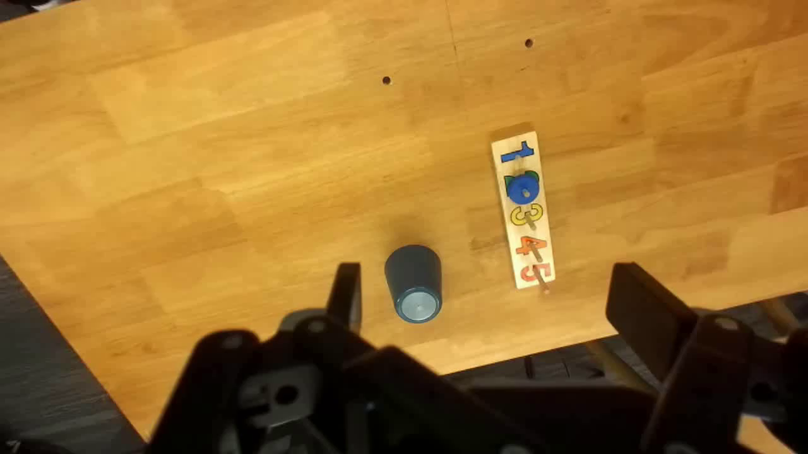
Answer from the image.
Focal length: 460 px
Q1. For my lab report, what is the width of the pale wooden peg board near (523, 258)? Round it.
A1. Around 6 centimetres, I'd say.

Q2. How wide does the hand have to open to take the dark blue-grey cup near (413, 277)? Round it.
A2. It's about 7 centimetres across.

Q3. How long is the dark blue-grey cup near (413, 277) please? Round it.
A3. I make the dark blue-grey cup near (413, 277) about 11 centimetres.

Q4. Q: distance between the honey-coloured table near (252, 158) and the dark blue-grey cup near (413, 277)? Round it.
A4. Best guess: 24 centimetres.

